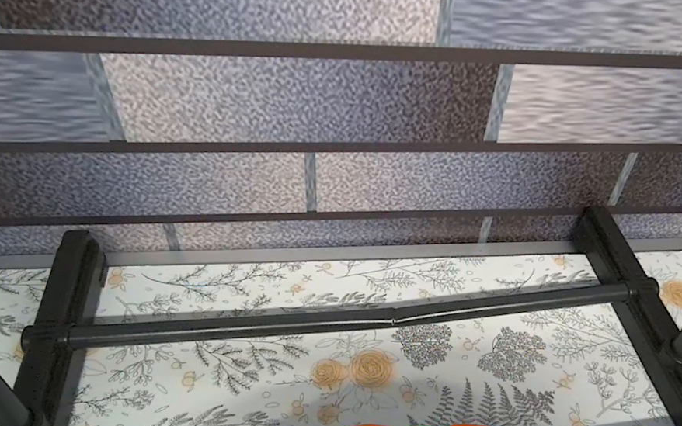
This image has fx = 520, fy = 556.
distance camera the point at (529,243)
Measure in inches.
24.1
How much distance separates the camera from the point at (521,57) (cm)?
48.4
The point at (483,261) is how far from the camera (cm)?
57.4
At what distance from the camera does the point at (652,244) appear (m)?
0.615
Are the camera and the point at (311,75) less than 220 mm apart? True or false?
false
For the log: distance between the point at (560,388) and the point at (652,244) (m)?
0.269
